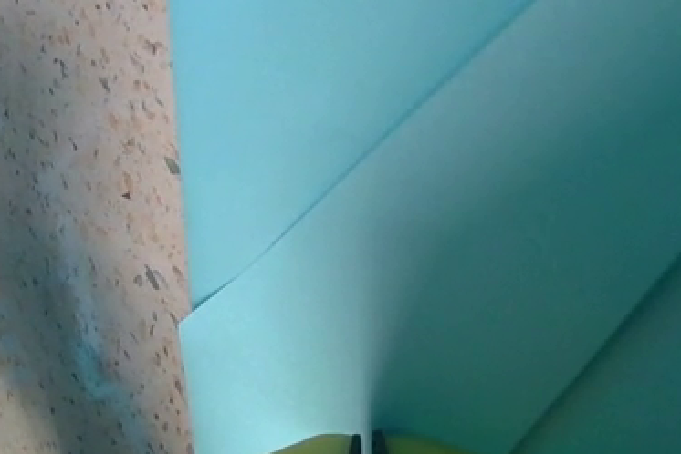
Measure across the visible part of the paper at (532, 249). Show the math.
Actual size ~ 2.9 cm
Opposite edges: (407, 116), (611, 332)
Size in the image = sqrt((611 - 407)**2 + (332 - 116)**2) = 297 px
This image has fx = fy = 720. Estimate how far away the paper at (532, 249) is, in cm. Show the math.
Distance from the camera = focal length * actual size / size in the image = 720 * 2.9 / 297 = 7.0 cm
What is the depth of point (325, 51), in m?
0.081
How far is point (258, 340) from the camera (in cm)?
10.8
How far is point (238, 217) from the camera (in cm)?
10.3
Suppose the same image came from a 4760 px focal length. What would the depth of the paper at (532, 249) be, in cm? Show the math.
Distance from the camera = focal length * actual size / size in the image = 4760 * 2.9 / 297 = 46.5 cm
